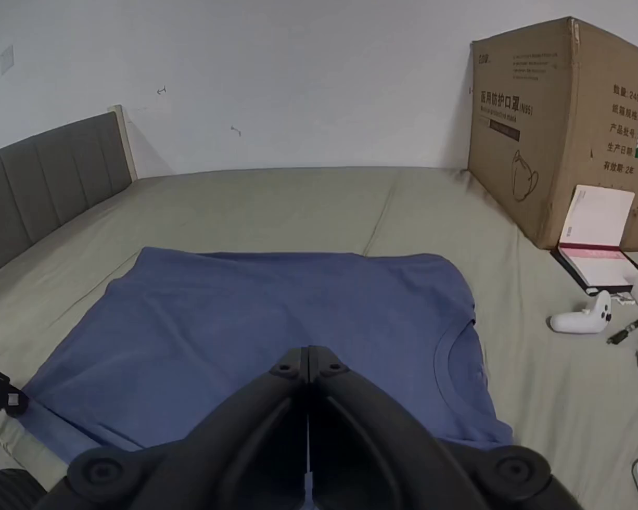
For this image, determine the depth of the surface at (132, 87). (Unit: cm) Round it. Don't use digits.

one hundred one centimetres

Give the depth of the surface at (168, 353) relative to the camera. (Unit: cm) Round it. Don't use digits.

thirty-six centimetres

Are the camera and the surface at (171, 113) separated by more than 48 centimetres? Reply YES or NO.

YES

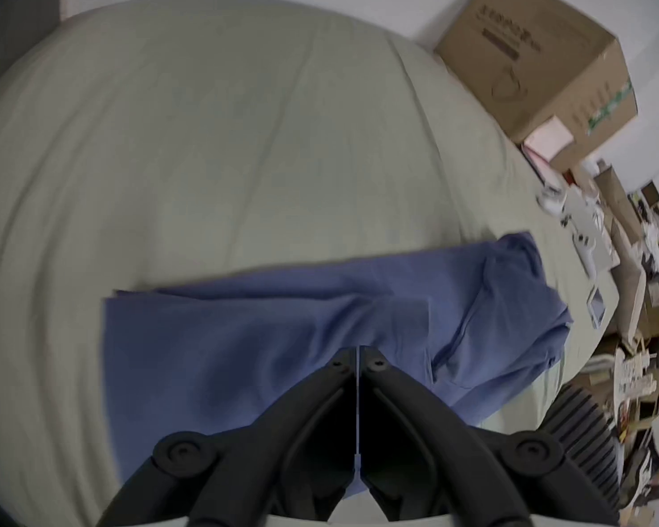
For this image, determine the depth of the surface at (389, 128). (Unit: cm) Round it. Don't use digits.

thirty centimetres

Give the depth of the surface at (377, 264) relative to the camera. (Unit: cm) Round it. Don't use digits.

twenty centimetres

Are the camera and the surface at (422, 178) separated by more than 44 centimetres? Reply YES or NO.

NO

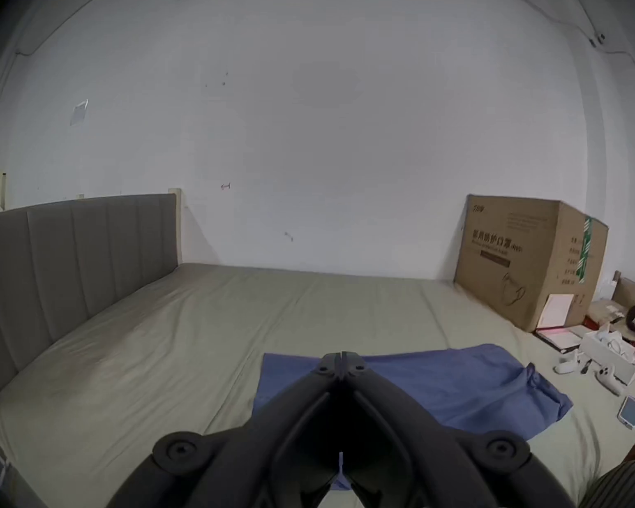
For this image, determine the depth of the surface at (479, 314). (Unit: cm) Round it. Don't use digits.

seventy-four centimetres

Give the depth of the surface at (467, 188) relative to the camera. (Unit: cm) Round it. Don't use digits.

one hundred six centimetres

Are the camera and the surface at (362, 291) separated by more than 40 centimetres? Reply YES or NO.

YES

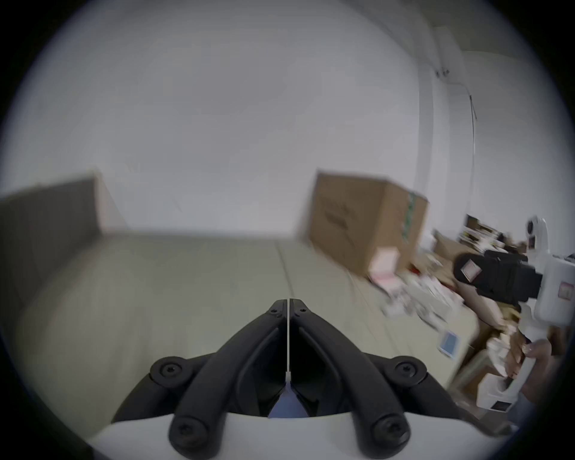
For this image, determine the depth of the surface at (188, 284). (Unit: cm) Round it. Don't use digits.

fifty-eight centimetres

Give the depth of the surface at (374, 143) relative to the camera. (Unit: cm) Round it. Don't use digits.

one hundred eighteen centimetres

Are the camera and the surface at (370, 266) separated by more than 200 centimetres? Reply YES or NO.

NO

